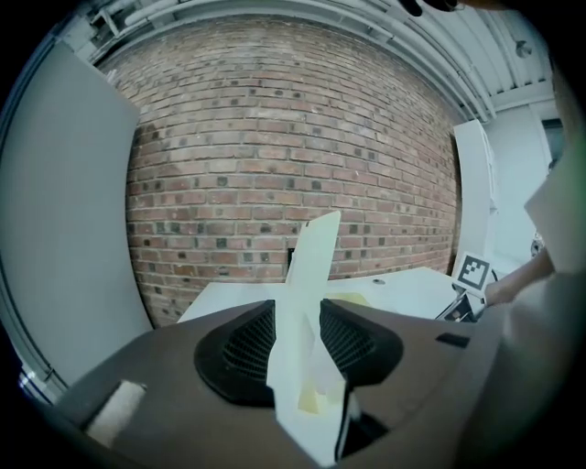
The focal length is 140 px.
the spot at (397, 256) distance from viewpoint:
67.2 cm.
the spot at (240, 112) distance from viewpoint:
43.6 cm.
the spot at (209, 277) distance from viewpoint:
50.7 cm.
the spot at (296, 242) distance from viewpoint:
55.3 cm.
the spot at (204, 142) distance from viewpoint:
43.1 cm.
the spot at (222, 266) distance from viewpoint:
51.2 cm.
